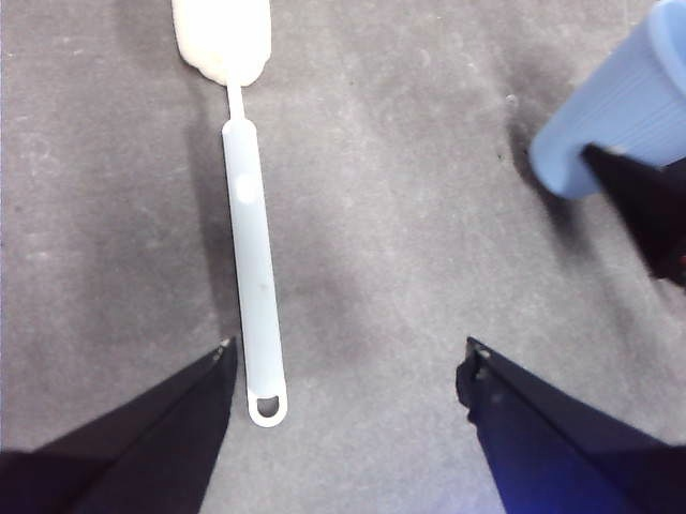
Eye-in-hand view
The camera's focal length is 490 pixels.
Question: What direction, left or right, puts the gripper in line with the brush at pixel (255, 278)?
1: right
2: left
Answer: 2: left

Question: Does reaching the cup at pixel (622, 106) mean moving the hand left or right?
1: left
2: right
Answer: 2: right

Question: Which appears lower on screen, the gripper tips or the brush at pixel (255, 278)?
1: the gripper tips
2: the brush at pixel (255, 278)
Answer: 1: the gripper tips

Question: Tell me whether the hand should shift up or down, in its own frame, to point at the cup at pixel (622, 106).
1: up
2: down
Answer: 1: up

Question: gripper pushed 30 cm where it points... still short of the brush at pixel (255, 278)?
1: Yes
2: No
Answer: 2: No

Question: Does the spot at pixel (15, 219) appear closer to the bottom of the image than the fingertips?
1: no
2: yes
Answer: 1: no

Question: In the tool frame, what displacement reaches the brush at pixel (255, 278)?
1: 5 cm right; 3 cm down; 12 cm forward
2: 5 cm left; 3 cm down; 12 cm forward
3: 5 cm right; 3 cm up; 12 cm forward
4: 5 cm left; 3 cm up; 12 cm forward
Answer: 2: 5 cm left; 3 cm down; 12 cm forward

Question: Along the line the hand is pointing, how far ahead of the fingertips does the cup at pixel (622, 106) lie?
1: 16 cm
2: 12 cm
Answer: 1: 16 cm

